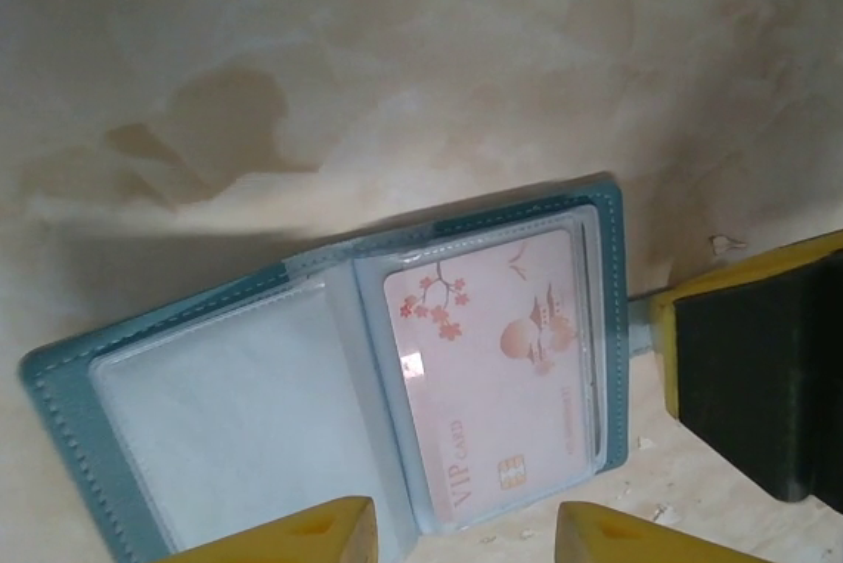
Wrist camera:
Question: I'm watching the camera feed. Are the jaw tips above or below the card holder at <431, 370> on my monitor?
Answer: below

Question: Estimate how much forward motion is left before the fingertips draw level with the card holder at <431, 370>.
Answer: 70 millimetres

